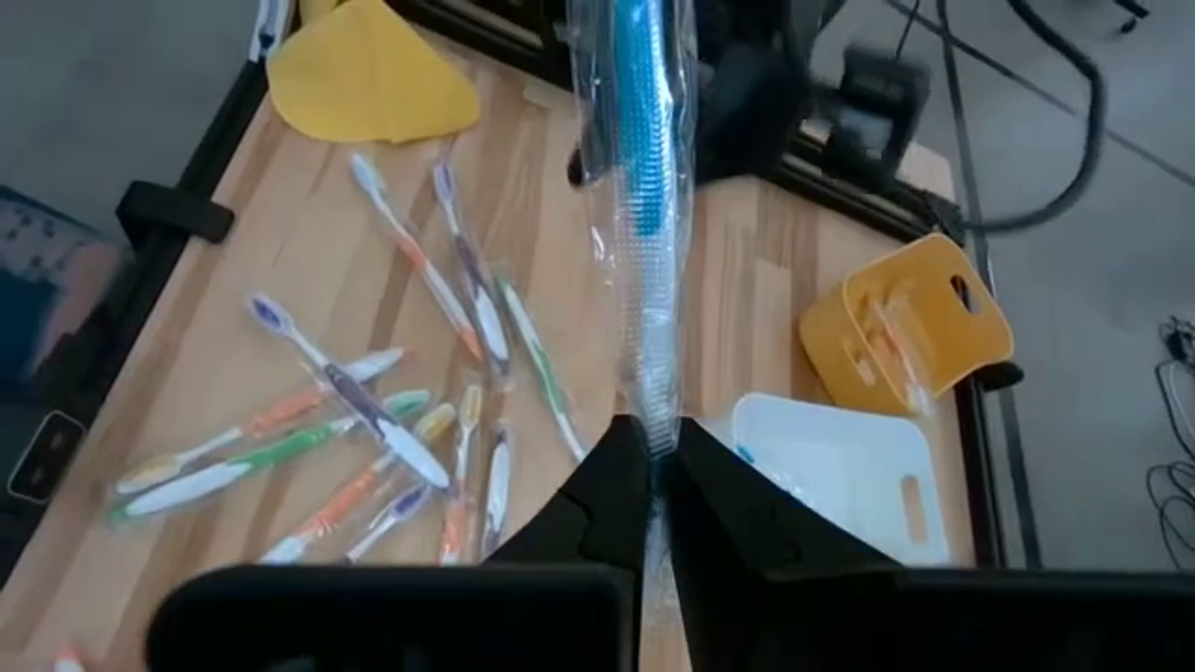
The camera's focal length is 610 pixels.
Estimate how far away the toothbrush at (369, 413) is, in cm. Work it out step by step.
Real span ≈ 17.4 cm
Endpoints: (253, 297), (444, 488)
Apparent span = √((444 - 253)² + (488 - 297)²) = 270 px
Distance from the camera = focal length · real span / apparent span = 610 · 17.4 / 270 = 39.3 cm
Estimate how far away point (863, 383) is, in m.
0.534
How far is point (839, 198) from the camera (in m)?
0.683
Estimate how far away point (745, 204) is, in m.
0.637
